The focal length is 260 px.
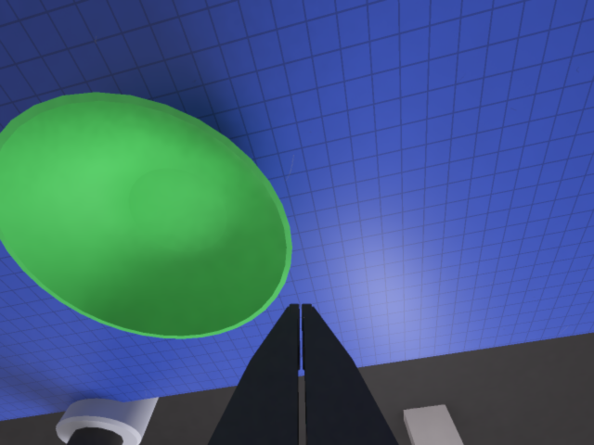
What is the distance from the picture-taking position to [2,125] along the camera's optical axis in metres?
0.144

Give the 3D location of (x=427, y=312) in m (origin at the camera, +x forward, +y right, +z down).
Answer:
(0.230, 0.116, 0.080)

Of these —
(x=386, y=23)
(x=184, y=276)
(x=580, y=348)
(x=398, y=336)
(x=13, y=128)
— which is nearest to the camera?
(x=13, y=128)

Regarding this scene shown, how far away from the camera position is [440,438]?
1.577 meters

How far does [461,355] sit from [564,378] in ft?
2.547

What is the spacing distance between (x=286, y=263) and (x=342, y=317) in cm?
11.7

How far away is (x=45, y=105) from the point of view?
10.0 centimetres

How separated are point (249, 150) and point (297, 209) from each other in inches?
1.94

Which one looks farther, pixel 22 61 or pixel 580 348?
pixel 580 348

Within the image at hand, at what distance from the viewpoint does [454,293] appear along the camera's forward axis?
218 mm

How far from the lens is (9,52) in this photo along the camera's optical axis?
0.416 ft

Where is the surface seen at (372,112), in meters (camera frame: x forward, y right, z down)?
(0.145, 0.042, -0.061)

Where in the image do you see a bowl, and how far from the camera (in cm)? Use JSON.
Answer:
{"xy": [140, 216], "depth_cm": 17.0}

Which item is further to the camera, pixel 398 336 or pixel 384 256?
pixel 398 336

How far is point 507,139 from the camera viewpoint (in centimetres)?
15.4

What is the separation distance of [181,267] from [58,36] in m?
0.141

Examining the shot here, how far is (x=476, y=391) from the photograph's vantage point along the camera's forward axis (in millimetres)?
1649

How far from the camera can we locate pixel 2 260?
190 millimetres
